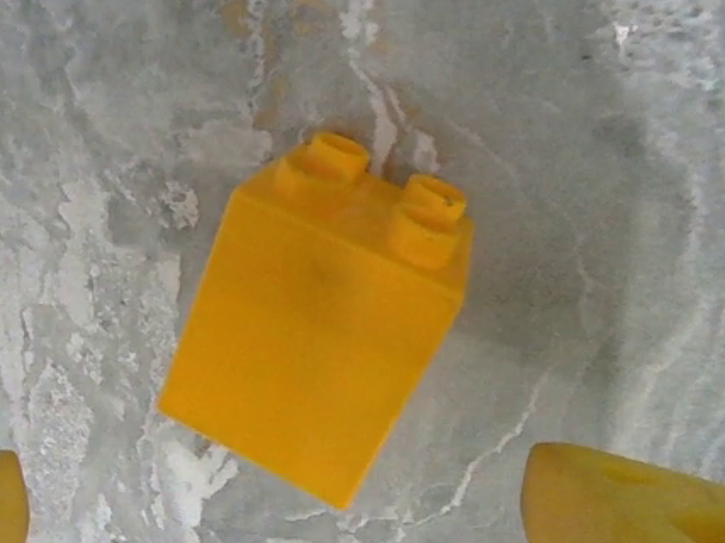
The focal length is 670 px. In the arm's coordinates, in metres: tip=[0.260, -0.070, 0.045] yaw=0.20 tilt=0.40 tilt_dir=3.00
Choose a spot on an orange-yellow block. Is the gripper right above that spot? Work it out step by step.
Orange-yellow block: pixel (328, 301)
Spot straight below the gripper: (288, 459)
Error right in the image ≈ 0.006 m
Error up in the image ≈ 0.026 m
Image right, in the arm's axes = (cos(yaw), sin(yaw)) = (cos(0.20), sin(0.20)) = (0.980, 0.199)
Image up, in the arm's axes = (-sin(yaw), cos(yaw)) = (-0.199, 0.980)
Move = error right * image right + error up * image up = 0.006 * (0.980, 0.199) + 0.026 * (-0.199, 0.980) = (0.001, 0.027) m
Target = tip + move = (0.260, -0.070) + (0.001, 0.027) = (0.261, -0.043) m
Distance to move = sqrt(0.001^2 + 0.027^2) = 0.027 m
Lined up (within 0.02 m)? 0.027 >= 0.02, so no
